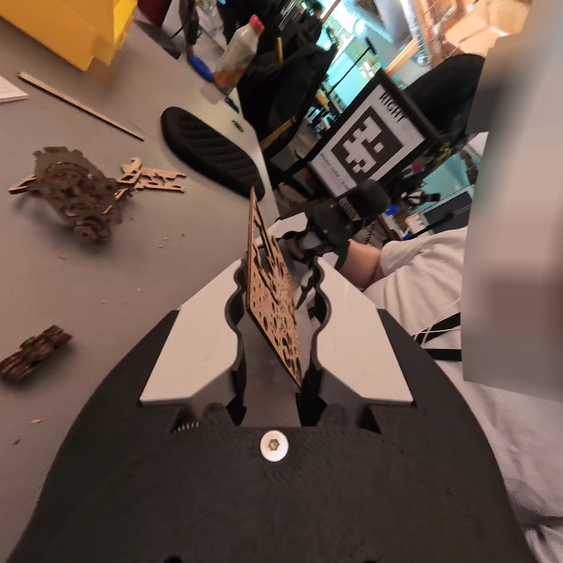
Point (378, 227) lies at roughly 3.749 metres from the camera.
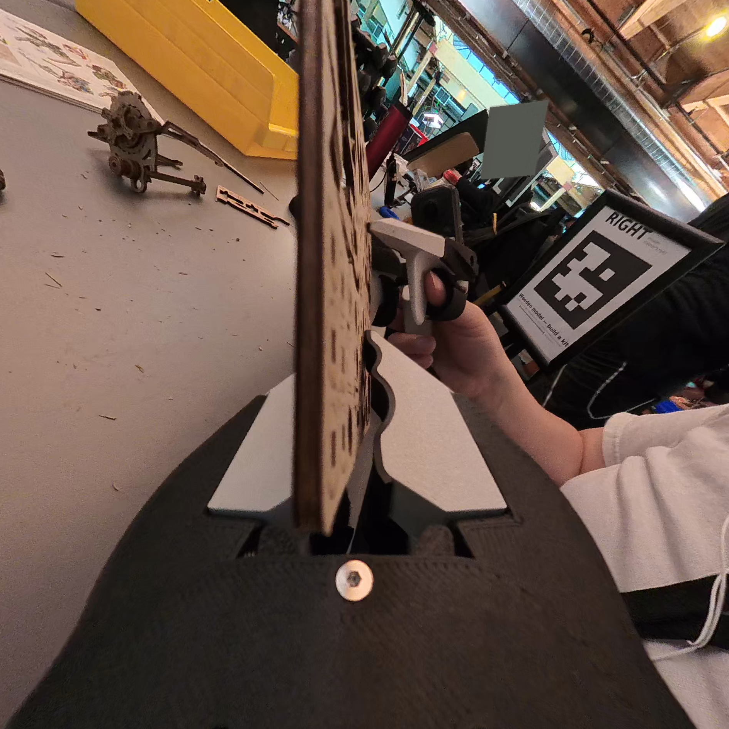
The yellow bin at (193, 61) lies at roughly 0.389 metres from the camera.
